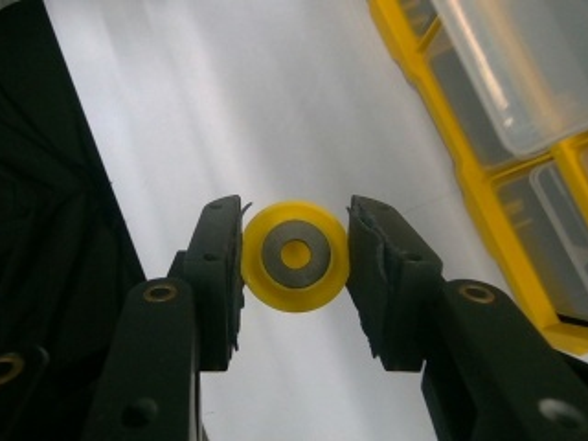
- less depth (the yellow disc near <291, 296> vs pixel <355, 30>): the yellow disc near <291, 296>
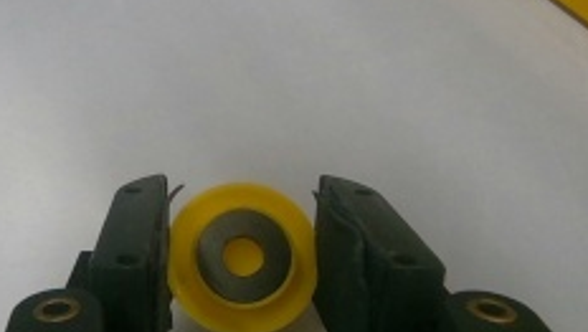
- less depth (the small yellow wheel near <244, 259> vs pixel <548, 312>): the small yellow wheel near <244, 259>
